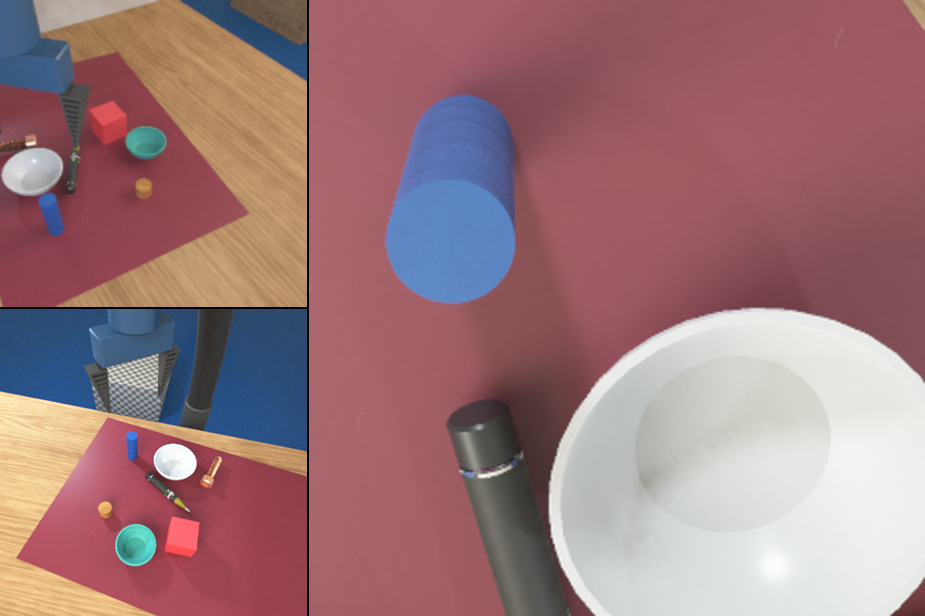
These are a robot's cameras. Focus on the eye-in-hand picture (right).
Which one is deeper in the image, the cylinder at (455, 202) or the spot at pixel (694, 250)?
I'd go with the spot at pixel (694, 250).
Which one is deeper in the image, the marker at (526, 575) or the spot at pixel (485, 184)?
I'd go with the marker at (526, 575).
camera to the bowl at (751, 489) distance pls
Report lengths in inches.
15.3 in.
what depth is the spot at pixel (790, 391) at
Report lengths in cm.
The camera is 38.0 cm from the spot at pixel (790, 391).
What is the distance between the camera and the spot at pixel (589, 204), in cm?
Close to 36.1 cm.
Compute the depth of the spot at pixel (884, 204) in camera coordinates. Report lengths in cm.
Approximately 36.7 cm.
